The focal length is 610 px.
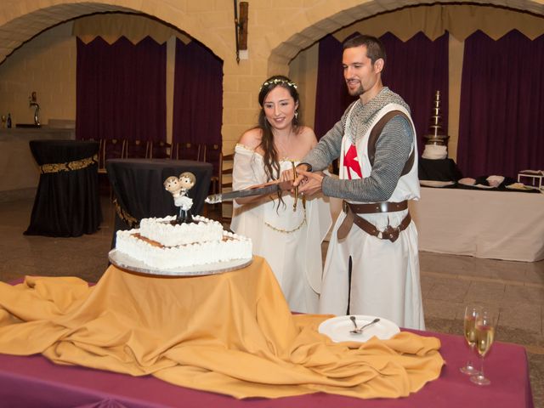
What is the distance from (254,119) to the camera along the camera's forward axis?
7.12 m

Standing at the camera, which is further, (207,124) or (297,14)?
(207,124)

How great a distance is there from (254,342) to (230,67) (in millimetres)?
5660

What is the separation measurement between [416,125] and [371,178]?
615 cm

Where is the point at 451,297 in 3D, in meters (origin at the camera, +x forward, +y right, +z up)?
(4.52, 1.34, -0.70)

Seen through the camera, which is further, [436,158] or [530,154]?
[530,154]

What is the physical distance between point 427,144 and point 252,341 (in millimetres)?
4937

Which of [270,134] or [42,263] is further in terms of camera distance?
[42,263]

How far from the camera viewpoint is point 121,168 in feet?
12.9

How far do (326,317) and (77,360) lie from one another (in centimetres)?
87

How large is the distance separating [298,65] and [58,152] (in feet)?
12.7

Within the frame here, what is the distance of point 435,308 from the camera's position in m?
4.23

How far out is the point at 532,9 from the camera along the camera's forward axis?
6188 millimetres

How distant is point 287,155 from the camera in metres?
2.93

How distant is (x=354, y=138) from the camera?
252 cm

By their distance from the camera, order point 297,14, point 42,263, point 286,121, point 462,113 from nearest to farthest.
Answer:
point 286,121 < point 42,263 < point 297,14 < point 462,113

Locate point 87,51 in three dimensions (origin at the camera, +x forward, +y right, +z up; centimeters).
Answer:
(998, -303, 250)

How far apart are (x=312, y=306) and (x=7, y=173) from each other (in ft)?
23.5

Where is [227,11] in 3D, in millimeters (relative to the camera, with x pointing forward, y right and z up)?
(7031, -516, 2226)

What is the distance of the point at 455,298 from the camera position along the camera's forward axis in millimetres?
4496

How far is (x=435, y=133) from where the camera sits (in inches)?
252

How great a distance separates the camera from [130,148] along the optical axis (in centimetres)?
955

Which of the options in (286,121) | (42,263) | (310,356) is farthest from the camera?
(42,263)
